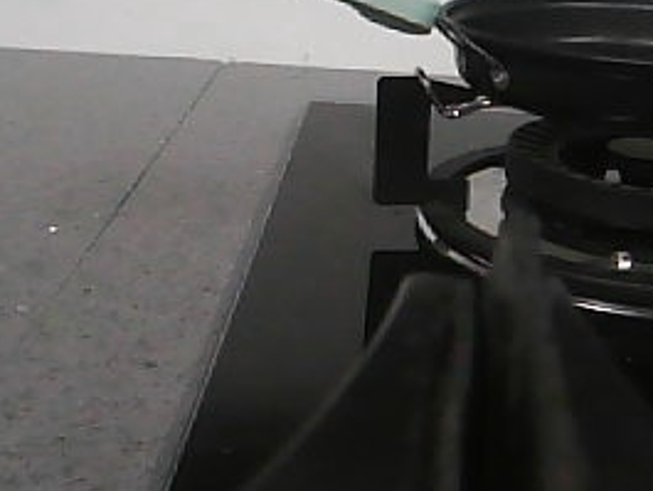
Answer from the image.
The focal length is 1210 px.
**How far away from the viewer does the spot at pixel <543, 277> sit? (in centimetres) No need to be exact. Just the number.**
12

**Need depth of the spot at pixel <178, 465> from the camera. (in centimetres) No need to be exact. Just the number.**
33

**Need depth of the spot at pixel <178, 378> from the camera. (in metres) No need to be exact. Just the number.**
0.37

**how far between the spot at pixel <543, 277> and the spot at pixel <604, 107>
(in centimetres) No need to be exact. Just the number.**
28

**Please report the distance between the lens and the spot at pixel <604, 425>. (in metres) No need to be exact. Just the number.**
0.09

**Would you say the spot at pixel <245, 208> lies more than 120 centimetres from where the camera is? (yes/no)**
No

